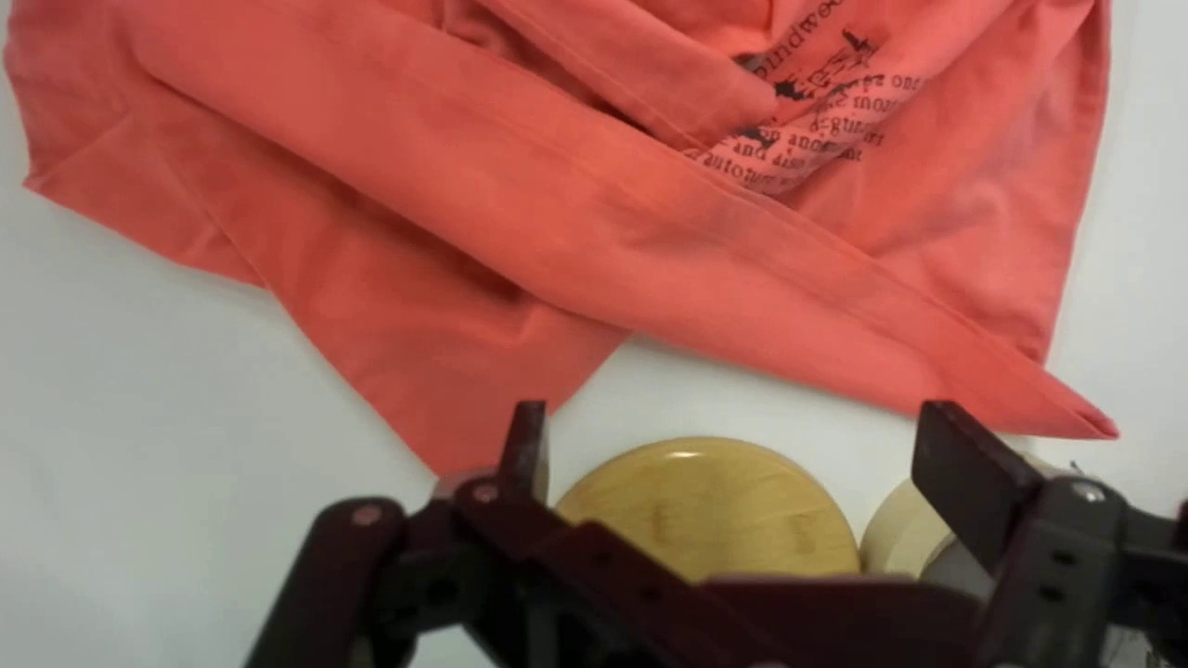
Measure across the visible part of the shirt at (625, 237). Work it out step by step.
Real size ≈ 38.5 cm
Edge pixels: (128, 237), (1073, 237)
Size in pixels = 1073 - 128 = 945 px
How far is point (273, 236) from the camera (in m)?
0.263
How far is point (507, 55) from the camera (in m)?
0.237
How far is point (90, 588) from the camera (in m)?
0.320
